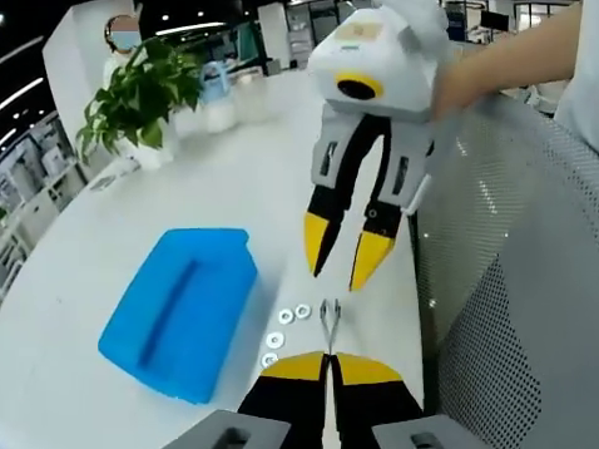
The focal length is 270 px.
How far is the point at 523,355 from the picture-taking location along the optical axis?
10.6cm

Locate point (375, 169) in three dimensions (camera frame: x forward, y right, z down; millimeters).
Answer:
(389, 116, -84)

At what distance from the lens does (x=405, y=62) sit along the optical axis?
0.110 meters

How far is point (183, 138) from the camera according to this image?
2.665 ft

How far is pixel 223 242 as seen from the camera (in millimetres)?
277

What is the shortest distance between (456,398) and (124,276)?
0.438 metres

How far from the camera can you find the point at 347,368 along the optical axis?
0.297 ft

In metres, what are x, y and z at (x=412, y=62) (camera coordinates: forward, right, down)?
(0.113, 0.058, -0.088)

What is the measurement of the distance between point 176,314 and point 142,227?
0.248 m

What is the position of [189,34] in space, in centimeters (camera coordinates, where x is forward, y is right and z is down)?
(352.8, -208.4, -333.9)

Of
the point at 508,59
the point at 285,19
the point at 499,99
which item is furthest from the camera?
the point at 285,19

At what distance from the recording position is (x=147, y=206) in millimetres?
493

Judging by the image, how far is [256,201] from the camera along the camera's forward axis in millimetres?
395

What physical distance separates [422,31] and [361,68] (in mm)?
42

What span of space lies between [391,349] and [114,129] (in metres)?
0.702

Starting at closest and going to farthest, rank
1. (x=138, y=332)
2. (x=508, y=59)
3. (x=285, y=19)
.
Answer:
(x=508, y=59) < (x=138, y=332) < (x=285, y=19)

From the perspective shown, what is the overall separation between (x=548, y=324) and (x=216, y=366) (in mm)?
252

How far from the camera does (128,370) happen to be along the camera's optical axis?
16.4cm

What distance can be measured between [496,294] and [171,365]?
296 millimetres

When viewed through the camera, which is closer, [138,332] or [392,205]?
[392,205]

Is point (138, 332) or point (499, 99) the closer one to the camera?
point (499, 99)

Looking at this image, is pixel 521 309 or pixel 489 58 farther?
pixel 489 58

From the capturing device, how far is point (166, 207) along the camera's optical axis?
0.463 m
